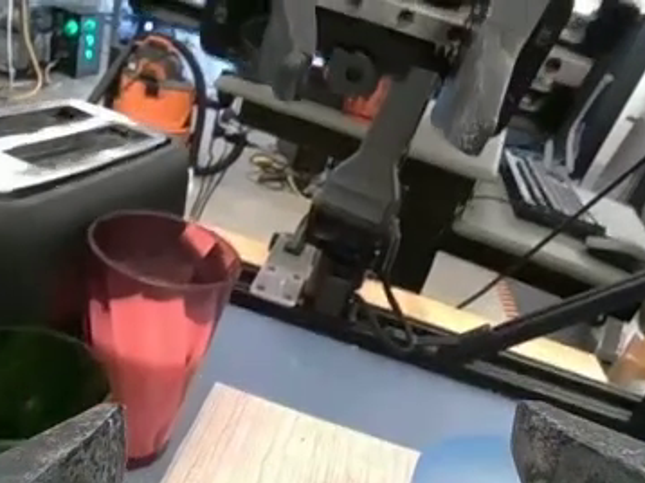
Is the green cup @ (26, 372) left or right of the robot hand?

Left.

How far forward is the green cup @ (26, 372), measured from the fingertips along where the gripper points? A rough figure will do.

19 cm.

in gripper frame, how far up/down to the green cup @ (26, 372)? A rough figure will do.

Down: 7 cm.

